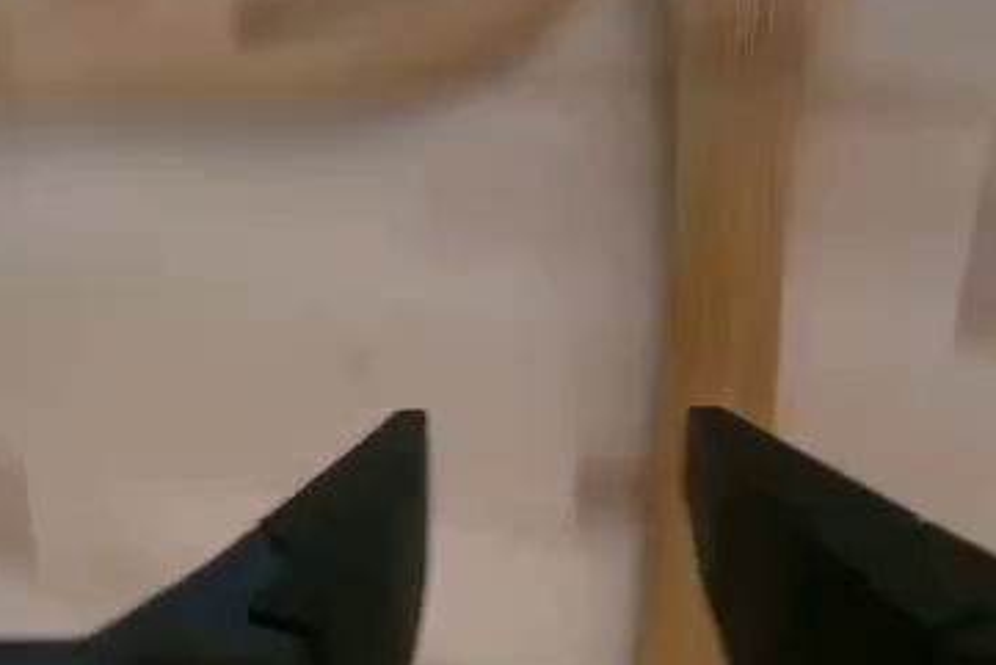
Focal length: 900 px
<question>In the frame, are the gripper jaws left or right of the wooden spoon located at (729, 205)?</question>
<answer>left</answer>
<question>Would advancing the gripper 4 cm along its pointing direction leave the fingertips short of the point level with the wooden spoon located at (729, 205)?</question>
<answer>yep</answer>
